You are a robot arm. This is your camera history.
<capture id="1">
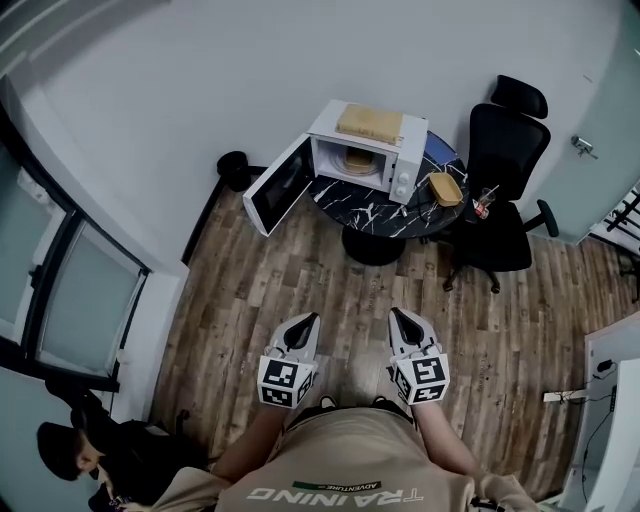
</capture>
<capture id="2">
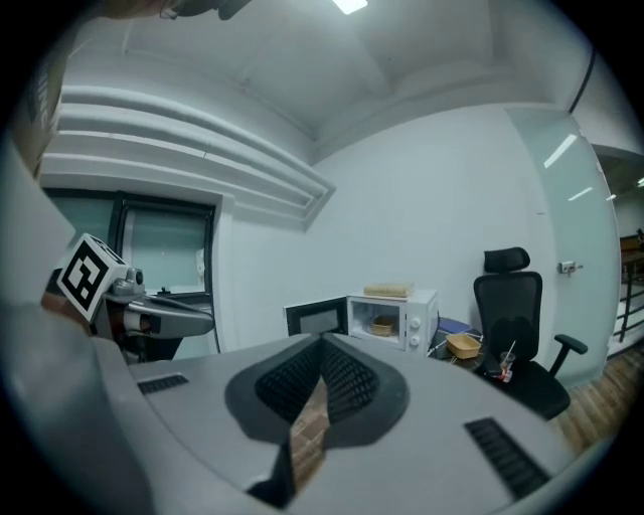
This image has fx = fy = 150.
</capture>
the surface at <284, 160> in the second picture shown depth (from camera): 113 cm
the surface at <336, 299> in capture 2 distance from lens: 78 cm
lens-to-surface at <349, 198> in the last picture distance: 147 cm
